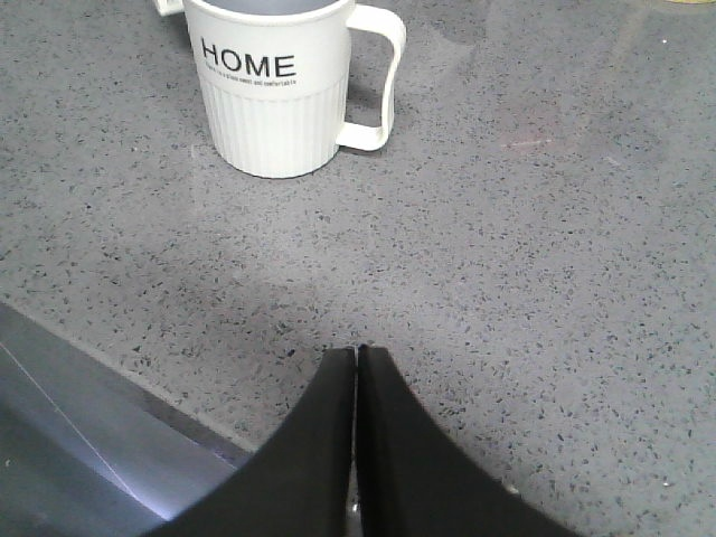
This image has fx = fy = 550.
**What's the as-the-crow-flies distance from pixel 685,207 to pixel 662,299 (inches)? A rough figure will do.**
Approximately 3 inches.

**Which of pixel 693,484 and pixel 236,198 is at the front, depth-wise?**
Pixel 693,484.

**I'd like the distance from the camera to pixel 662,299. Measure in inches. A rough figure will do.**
Approximately 11 inches.

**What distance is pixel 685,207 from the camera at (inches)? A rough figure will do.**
Approximately 13 inches.

